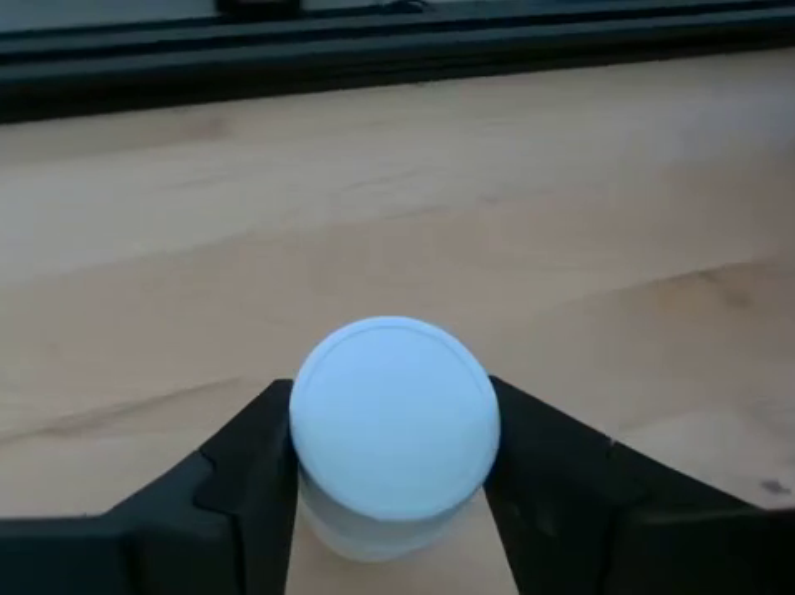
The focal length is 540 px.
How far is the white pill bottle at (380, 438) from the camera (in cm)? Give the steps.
True size ≈ 3.4 cm
Opposite edges: (295, 451), (499, 421)
Apparent size = sqrt((499 - 295)^2 + (451 - 421)^2) = 206 px
Distance = focal length * true size / apparent size = 540 * 3.4 / 206 = 8.9 cm
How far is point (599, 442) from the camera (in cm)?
7.4
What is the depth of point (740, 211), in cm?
22.6
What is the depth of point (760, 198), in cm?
23.1
